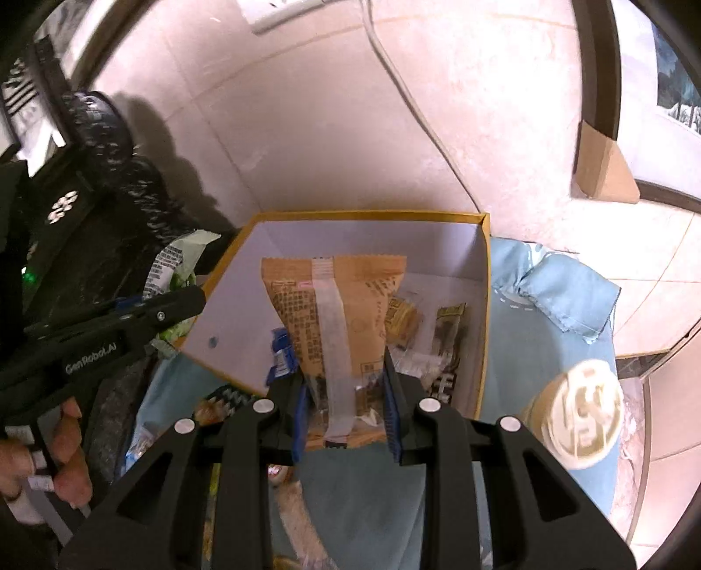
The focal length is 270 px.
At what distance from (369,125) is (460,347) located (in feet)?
0.881

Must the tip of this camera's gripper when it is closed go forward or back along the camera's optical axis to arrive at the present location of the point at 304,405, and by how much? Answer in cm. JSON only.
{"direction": "back", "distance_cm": 4.3}

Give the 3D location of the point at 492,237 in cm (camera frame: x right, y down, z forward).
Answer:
(20.9, -7.3, 34.7)

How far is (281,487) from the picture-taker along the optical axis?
0.233 metres

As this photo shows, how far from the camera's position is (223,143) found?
1.053ft

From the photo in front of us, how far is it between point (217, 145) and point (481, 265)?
404mm

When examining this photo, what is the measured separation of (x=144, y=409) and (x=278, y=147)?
48.0 cm

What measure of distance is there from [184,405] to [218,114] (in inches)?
17.46

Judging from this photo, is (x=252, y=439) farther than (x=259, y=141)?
No

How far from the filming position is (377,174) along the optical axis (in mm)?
323

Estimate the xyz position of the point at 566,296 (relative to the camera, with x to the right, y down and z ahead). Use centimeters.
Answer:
(28.4, 1.1, 26.6)

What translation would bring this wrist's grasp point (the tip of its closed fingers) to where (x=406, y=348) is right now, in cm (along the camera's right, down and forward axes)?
(6.5, 3.2, 16.5)

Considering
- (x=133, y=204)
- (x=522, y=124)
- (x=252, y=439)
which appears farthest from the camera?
(x=133, y=204)

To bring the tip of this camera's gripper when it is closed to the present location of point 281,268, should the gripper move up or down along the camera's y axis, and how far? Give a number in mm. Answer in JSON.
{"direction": "up", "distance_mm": 44}

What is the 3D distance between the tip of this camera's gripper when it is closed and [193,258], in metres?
0.109

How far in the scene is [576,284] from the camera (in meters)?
0.267

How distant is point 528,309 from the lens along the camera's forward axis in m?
0.293

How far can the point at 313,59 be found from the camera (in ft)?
0.687

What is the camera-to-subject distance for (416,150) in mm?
281

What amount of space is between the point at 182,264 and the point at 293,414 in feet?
0.385

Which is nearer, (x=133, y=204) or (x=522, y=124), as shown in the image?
(x=522, y=124)

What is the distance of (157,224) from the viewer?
1.248 feet

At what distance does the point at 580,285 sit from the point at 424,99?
30.8 centimetres

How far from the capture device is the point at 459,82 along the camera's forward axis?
19.8cm

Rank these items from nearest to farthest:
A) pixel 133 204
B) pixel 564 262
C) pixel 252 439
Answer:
pixel 252 439 → pixel 564 262 → pixel 133 204

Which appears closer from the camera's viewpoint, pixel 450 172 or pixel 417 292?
pixel 450 172

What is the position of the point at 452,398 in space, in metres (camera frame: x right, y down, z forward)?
(0.102, 0.108, 0.233)
